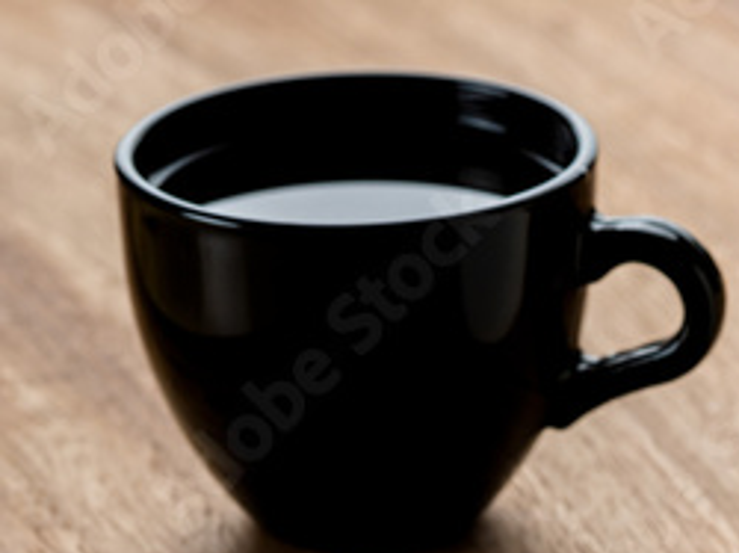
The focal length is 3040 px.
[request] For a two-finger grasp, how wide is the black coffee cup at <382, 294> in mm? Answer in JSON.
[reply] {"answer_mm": 66}
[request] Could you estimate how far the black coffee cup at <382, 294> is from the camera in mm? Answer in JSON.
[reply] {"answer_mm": 400}
